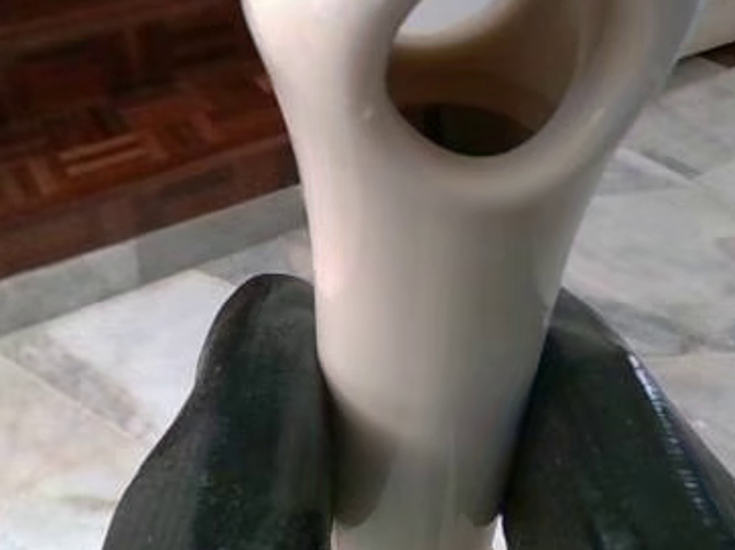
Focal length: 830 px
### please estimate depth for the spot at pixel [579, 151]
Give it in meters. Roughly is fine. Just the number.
0.06

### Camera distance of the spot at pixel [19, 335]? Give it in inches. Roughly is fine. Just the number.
46

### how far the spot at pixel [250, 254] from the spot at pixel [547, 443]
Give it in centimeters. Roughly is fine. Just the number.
125

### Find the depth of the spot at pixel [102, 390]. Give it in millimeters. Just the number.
1087

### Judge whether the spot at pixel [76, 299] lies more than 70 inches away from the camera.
No.

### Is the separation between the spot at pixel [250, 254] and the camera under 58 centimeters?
No.

